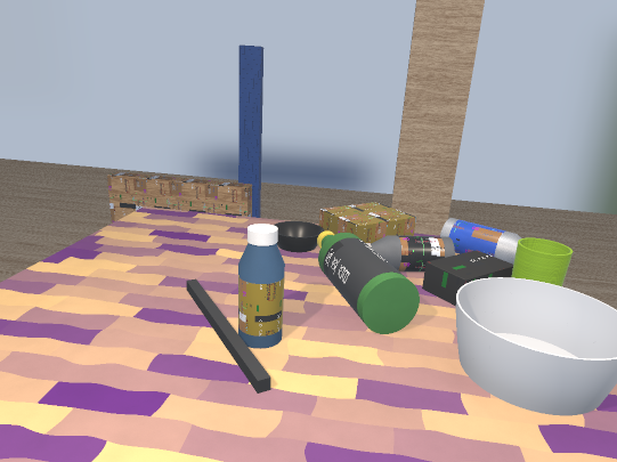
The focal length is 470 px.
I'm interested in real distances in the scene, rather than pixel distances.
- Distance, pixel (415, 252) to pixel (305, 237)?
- Approximately 17.3 cm
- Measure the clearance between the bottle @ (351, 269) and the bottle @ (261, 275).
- Approximately 8.2 cm
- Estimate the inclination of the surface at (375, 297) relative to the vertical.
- Approximately 1 degree
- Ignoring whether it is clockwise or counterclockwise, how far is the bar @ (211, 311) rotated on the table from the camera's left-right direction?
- Approximately 61 degrees
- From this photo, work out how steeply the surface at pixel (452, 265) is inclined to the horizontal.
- Approximately 0 degrees
